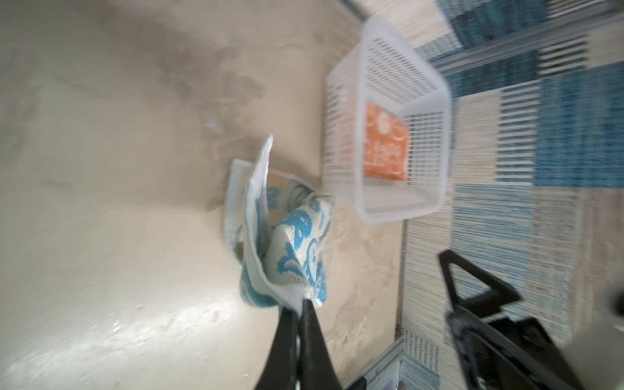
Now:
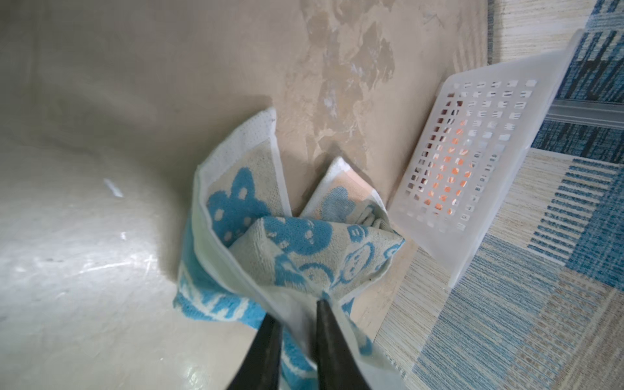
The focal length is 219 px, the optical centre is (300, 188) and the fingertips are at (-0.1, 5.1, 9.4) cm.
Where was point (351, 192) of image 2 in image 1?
[271, 182]
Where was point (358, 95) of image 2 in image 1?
[236, 113]
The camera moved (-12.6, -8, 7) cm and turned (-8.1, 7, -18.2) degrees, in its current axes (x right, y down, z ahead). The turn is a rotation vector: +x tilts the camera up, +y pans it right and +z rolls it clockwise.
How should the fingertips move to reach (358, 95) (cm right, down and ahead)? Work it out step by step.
Same point in image 1: (236, 113)
Lens distortion: small
With the camera's turn undone = (236, 113) rotated by (8.1, -7, 18.2) degrees = (236, 50)
Disparity in x = 236 - 358 = -122 px
Pixels from centre = 236 - 300 = -64 px
Depth = (focal length * move right - pixels from centre * move ahead) / disparity = (219 * (-12.6) - (-64) * 7) / (-122) = (-2759.4 - (-448)) / (-122) = -2311.4 / (-122) = 18.9 cm
Right of the camera ~ 5.0 cm
Down from the camera ~ -7.6 cm
From the fingertips = (right, down, depth) - fingertips = (5.0, -7.6, 18.9) - (-0.1, 5.1, 9.4) = (5.1, -12.7, 9.5) cm
If I closed now, would that point be between the fingertips? no
